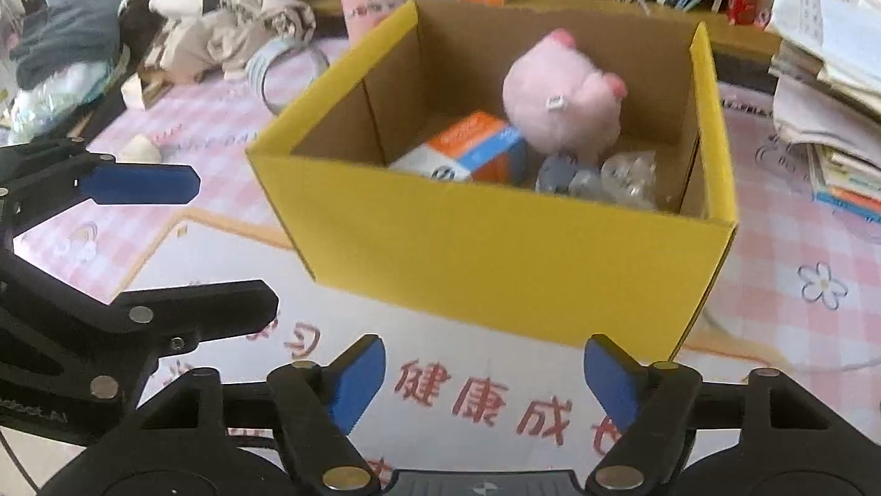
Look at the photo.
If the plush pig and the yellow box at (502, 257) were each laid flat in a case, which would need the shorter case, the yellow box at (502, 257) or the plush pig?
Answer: the plush pig
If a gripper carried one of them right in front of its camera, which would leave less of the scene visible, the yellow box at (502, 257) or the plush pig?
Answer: the yellow box
